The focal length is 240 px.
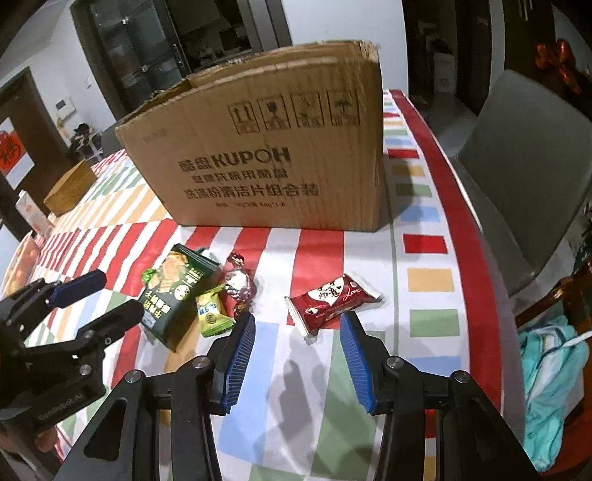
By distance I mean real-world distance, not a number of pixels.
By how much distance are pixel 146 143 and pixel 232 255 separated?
0.13 metres

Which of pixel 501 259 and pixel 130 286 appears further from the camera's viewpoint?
pixel 501 259

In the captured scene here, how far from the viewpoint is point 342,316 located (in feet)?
0.38

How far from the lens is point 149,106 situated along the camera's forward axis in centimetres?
19.6

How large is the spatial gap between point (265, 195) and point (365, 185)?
8.2cm

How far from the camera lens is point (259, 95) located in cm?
12.2

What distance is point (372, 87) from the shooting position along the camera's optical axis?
10.6 cm

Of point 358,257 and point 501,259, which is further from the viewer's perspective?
point 501,259

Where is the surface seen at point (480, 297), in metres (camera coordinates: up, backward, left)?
(-0.043, -0.145, -0.148)

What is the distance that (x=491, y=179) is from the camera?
18.42 inches

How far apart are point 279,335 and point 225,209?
0.13m

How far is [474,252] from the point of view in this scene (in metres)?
0.17

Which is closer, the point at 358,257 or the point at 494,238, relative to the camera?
the point at 358,257

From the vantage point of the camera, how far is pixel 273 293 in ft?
0.63

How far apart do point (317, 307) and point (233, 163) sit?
12.3cm

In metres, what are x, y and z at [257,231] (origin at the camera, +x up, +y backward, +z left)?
(0.009, -0.238, 0.039)

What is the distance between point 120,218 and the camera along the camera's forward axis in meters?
0.34
